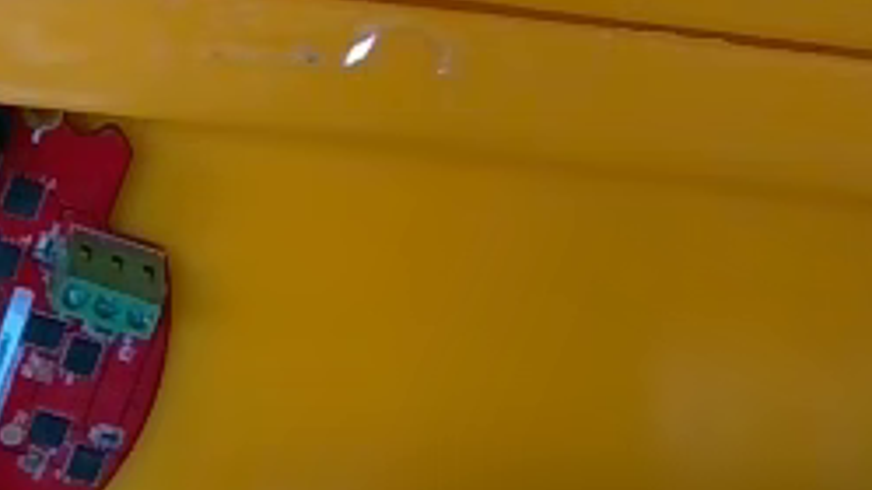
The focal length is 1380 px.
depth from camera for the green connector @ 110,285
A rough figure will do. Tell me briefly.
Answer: The green connector @ 110,285 lies at roughly 0.21 meters from the camera.
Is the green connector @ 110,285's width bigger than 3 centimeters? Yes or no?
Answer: no
